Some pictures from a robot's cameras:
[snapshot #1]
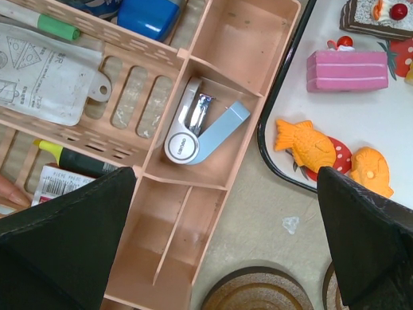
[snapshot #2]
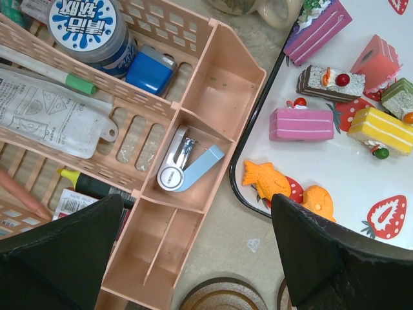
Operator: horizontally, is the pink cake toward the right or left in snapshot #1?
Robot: right
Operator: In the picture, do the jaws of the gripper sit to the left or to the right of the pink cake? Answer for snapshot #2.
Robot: left
